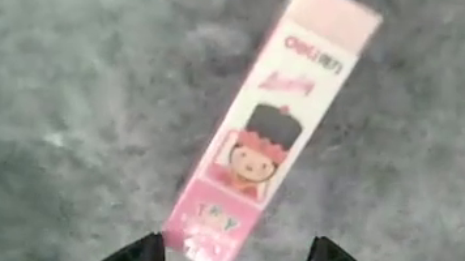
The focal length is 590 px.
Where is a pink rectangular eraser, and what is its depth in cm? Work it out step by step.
Location: (310, 52)
Edges: (231, 106), (303, 148)
Size in the image = sqrt((303 - 231)^2 + (148 - 106)^2) = 83 px
True size: about 1.6 cm
Depth = focal length * true size / size in the image = 590 * 1.6 / 83 = 11.4 cm
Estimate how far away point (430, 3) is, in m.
0.116
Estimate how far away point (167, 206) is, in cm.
13.3
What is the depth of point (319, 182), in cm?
12.9
